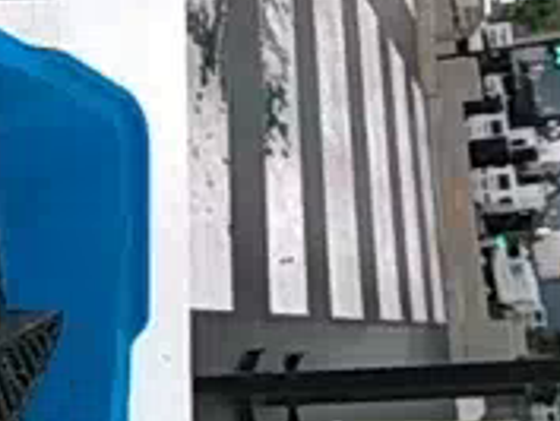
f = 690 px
**Tell me: point (491, 375) or point (292, 299), which is nearer the camera?**
Point (491, 375)

**Please tell me the depth of point (58, 375) as seen from the camera. (Unit: feet) A rough figure will do.**
1ft

**How far does point (340, 166) lie from the point of view of this shot? (Unit: feet) A rough figure will do.**
12ft

**What is the distance between the camera and point (210, 280)? (Unit: feet) A rough figure will do.**
7ft

**How far back from the lens is point (523, 55)? (Unit: feet) A rough figure will do.**
22ft

